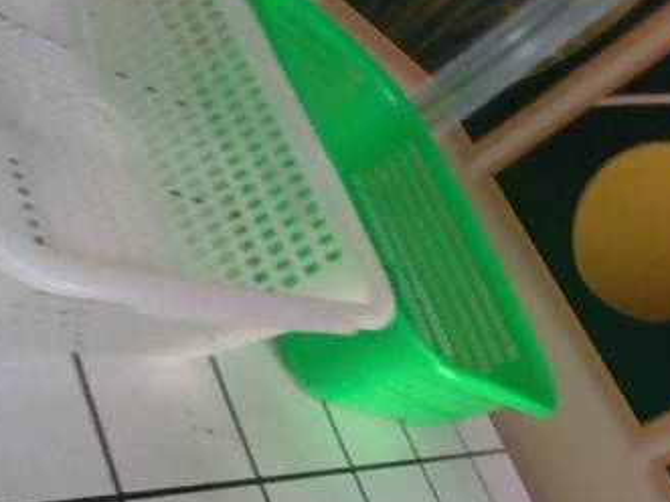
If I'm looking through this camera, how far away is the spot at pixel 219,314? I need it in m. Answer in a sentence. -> The spot at pixel 219,314 lies at roughly 0.285 m from the camera.
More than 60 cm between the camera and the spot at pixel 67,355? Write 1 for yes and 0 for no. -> 0
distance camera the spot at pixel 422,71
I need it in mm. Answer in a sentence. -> The z-distance from the camera to the spot at pixel 422,71 is 883 mm.
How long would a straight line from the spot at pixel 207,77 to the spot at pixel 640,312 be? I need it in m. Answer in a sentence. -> The distance from the spot at pixel 207,77 to the spot at pixel 640,312 is 0.504 m.
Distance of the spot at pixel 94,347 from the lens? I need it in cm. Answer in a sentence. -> The distance from the camera to the spot at pixel 94,347 is 35.6 cm.
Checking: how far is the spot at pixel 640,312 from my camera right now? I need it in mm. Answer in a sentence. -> The z-distance from the camera to the spot at pixel 640,312 is 780 mm.
